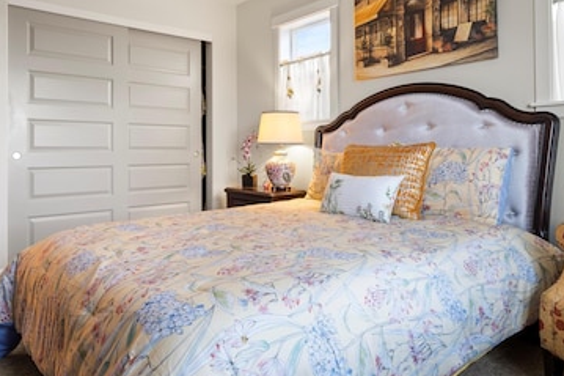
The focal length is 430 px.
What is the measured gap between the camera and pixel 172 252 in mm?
1611

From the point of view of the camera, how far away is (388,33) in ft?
10.1

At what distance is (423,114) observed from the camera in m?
2.91

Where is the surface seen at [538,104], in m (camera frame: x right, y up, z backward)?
(1.42, 0.48, -2.51)

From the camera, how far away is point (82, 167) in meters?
3.57

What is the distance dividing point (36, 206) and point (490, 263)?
3205 millimetres

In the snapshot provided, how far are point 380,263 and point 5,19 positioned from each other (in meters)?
3.14

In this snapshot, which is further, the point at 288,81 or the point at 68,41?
the point at 288,81

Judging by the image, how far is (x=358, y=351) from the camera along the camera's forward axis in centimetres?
136

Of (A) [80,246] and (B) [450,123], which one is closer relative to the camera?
(A) [80,246]

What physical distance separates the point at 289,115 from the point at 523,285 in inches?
83.9

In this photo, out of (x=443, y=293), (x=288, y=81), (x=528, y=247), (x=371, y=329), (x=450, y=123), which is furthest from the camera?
(x=288, y=81)

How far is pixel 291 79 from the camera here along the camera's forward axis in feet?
13.0

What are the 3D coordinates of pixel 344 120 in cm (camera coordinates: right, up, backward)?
(48, 55, -339)

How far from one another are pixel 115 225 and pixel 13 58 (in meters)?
2.10

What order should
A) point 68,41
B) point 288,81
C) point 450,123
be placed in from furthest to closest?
point 288,81 → point 68,41 → point 450,123

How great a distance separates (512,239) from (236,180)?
2.90 meters

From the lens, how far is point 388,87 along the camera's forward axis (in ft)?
10.4

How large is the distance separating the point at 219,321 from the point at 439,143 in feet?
7.04

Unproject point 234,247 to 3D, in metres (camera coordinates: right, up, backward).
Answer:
(-0.19, -0.23, -1.71)

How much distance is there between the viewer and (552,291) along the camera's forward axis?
1.95 meters

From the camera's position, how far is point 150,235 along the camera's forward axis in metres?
1.87

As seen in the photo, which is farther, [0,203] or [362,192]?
[0,203]
